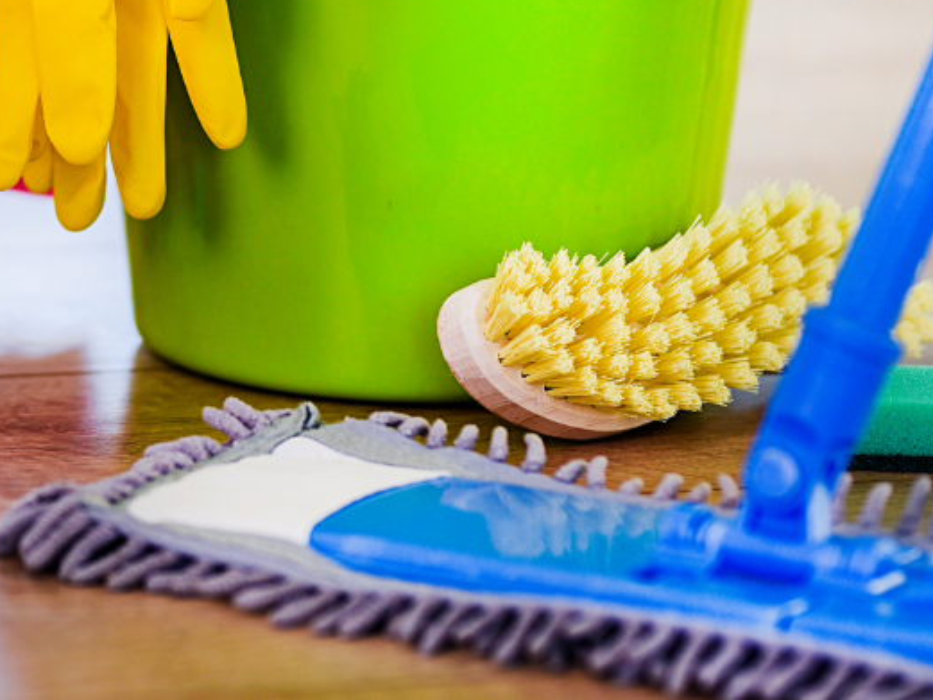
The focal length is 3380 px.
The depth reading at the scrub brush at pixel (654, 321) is 1.23 m.
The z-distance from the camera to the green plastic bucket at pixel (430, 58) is 1.25 m.
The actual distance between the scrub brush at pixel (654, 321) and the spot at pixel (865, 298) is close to 0.20 m.
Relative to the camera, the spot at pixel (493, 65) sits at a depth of 1.25 m.
